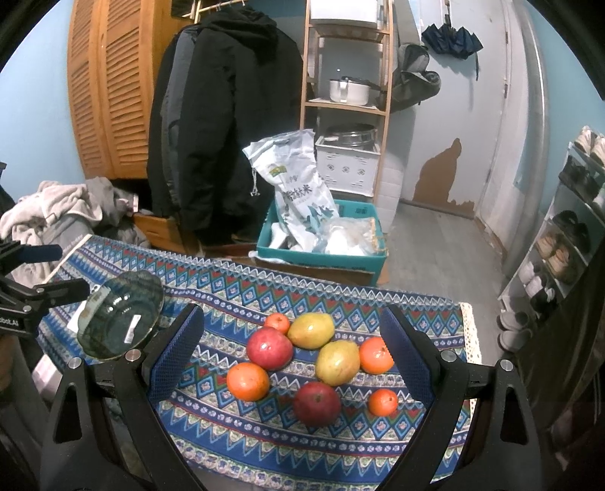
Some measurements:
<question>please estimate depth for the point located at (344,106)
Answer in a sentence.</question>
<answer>Looking through the camera, the point located at (344,106) is about 66.8 cm away.</answer>
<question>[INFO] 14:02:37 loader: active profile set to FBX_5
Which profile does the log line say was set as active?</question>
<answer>The active profile was set to FBX_5.</answer>
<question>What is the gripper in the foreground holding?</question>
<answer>Nothing.</answer>
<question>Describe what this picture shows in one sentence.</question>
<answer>A gripper's view of a room shows several pieces of fruit and a glass bowl on a table with a patterned blue cloth, with hanging jackets, a storage rack, shoes and a door beyond.</answer>
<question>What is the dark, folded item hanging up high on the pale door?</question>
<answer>It is a dark blue umbrella.</answer>
